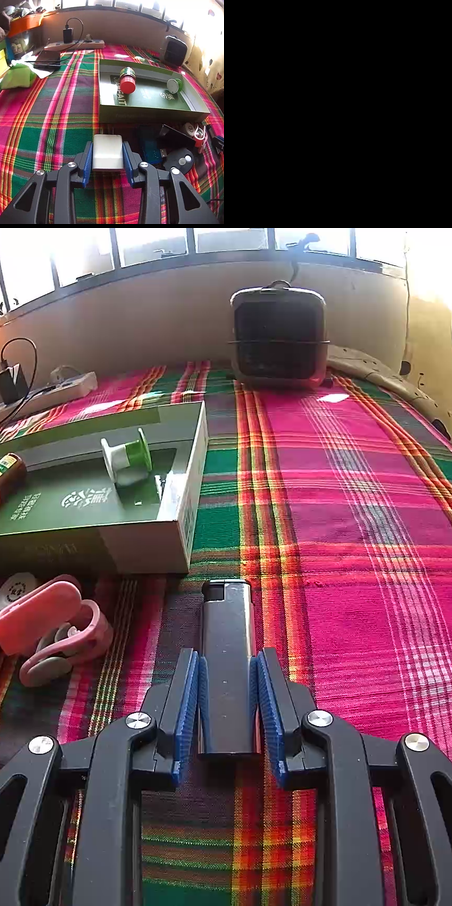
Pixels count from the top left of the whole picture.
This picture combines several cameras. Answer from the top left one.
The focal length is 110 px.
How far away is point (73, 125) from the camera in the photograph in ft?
0.461

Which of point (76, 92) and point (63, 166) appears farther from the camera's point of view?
point (76, 92)

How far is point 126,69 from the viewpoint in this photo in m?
0.199

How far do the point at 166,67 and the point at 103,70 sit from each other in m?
0.283

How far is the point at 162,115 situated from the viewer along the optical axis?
14.4cm

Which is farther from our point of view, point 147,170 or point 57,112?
point 57,112

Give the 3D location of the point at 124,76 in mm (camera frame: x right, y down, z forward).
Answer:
(24, -66, 187)

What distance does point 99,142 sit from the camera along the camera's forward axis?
11.1 centimetres

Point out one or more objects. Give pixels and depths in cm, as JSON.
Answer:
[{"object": "white power strip", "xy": [76, 44], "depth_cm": 34.8}, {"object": "dark phone", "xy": [48, 59], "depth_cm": 23.3}]

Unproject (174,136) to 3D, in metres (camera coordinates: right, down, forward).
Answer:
(0.085, 0.032, 0.123)

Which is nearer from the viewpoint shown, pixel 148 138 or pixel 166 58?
pixel 148 138

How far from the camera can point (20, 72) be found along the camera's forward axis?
147 mm

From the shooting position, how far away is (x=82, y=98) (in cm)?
17.6

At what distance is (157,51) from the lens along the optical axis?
517 mm

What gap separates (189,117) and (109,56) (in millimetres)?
290

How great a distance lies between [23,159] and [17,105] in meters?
0.115

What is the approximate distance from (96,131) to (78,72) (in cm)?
15.5

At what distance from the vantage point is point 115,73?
24.0 cm
